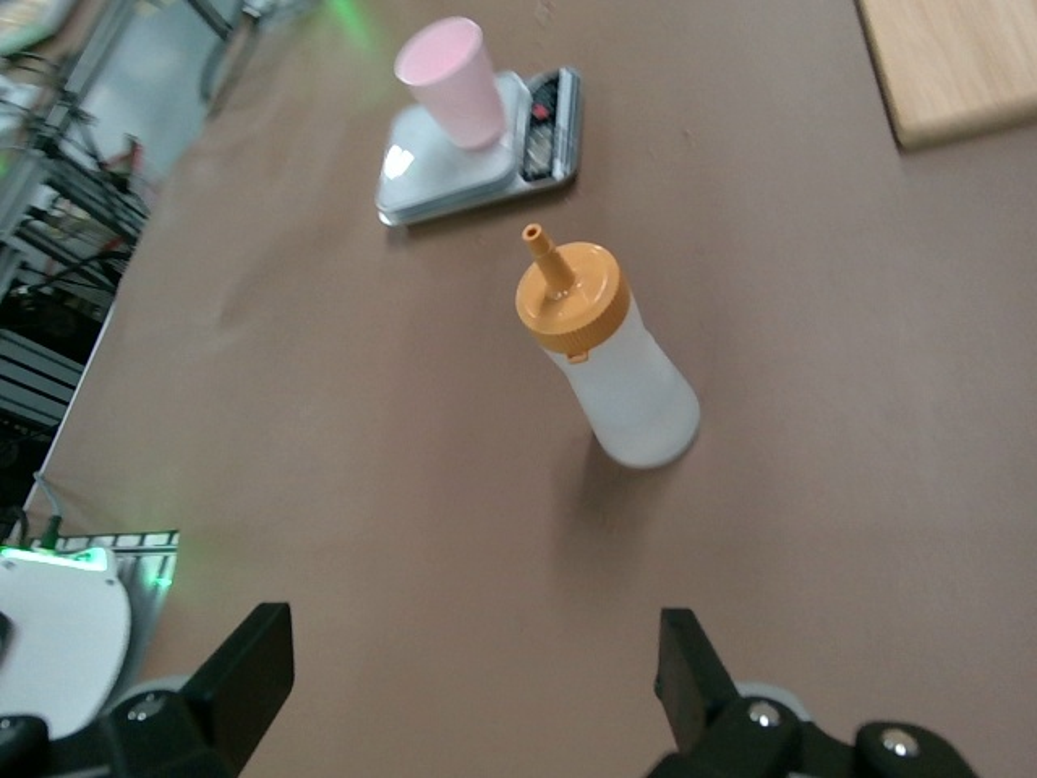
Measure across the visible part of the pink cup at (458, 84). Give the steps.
Real span ≈ 6.6 cm
Edges: (428, 110), (488, 59)
Span in the image = √((488 - 428)² + (110 - 59)²) = 79 px
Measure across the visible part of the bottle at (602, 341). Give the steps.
Real span ≈ 4.8 cm
Edges: (559, 367), (641, 319)
Span in the image = √((641 - 559)² + (367 - 319)²) = 95 px
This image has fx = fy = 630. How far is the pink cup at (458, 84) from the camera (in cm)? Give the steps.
Distance = focal length × real span / span in the image = 630 × 6.6 / 79 = 52.6 cm
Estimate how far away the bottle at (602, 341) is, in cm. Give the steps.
Distance = focal length × real span / span in the image = 630 × 4.8 / 95 = 31.8 cm
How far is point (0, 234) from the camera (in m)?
1.26
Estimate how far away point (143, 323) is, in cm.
75.6
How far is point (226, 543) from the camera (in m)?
0.54
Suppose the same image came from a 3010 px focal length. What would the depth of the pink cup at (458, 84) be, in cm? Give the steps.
Distance = focal length × real span / span in the image = 3010 × 6.6 / 79 = 251.5 cm
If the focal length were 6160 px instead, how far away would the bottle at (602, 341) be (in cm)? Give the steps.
Distance = focal length × real span / span in the image = 6160 × 4.8 / 95 = 311.2 cm
